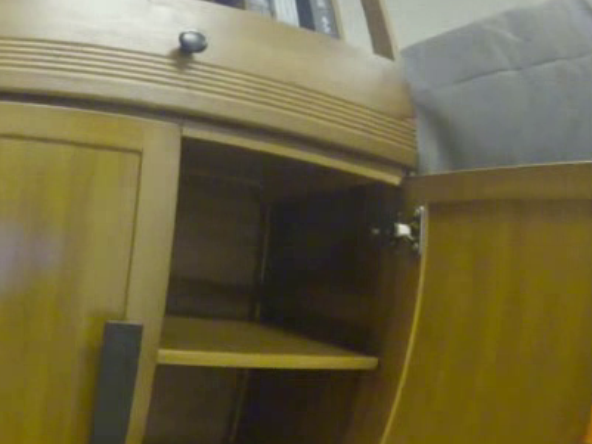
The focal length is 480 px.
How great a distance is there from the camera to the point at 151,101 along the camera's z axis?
0.402 m

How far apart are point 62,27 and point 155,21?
92 mm

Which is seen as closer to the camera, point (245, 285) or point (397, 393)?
point (397, 393)

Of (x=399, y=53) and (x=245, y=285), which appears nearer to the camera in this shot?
(x=399, y=53)

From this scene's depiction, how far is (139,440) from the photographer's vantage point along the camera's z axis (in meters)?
0.370

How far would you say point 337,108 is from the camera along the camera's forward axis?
511 millimetres

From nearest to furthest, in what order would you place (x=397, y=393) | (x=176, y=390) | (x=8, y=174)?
(x=8, y=174) → (x=397, y=393) → (x=176, y=390)

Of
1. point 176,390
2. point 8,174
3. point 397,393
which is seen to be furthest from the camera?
point 176,390

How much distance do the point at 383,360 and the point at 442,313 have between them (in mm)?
106

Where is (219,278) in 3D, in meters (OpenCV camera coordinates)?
(-0.133, 0.110, 0.806)

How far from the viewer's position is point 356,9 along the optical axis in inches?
26.63

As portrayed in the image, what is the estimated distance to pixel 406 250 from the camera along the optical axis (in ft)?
1.730

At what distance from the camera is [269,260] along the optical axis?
0.819 metres

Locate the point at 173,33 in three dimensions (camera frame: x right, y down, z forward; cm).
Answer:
(-9.7, -21.2, 42.7)

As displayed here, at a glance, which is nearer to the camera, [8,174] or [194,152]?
[8,174]

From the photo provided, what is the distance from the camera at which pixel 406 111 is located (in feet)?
1.851

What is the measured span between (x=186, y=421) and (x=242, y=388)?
4.87 inches

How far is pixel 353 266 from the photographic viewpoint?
61.1 cm

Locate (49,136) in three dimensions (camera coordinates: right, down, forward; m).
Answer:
(-0.191, -0.084, 0.340)

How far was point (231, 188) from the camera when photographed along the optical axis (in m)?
0.832

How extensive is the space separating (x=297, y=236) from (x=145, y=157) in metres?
0.397

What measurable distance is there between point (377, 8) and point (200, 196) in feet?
1.528

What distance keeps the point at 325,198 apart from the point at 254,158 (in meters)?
0.194
